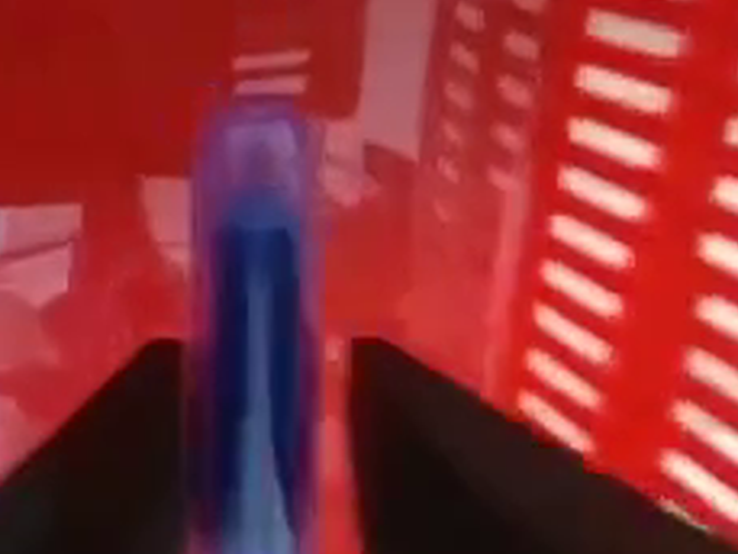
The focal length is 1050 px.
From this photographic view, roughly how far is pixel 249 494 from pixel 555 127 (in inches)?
2.97

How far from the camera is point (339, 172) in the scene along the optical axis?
0.467 ft

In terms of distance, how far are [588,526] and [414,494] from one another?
0.064ft

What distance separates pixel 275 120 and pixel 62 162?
28mm

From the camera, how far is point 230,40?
0.128 metres

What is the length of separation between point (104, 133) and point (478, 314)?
0.204 feet

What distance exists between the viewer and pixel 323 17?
0.132m

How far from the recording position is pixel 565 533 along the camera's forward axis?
2.74 inches

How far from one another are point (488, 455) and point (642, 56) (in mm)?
71

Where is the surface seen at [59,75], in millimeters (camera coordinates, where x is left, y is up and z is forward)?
(38, 25, 122)

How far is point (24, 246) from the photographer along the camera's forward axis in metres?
0.129

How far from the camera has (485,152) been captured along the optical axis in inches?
5.83

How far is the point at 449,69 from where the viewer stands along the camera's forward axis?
0.463 feet

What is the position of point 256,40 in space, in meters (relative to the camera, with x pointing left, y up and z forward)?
(0.014, 0.030, 0.130)

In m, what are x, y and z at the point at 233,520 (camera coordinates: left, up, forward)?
(0.012, -0.022, 0.094)

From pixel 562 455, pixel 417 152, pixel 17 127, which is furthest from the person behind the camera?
pixel 417 152

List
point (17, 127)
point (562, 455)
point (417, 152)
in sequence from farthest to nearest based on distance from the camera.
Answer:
point (417, 152)
point (17, 127)
point (562, 455)

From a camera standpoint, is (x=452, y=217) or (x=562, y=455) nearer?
(x=562, y=455)

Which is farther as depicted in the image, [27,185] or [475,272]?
[475,272]

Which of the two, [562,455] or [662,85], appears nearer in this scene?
[562,455]

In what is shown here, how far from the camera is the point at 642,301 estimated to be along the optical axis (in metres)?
0.140

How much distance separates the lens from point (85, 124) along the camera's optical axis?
126 mm
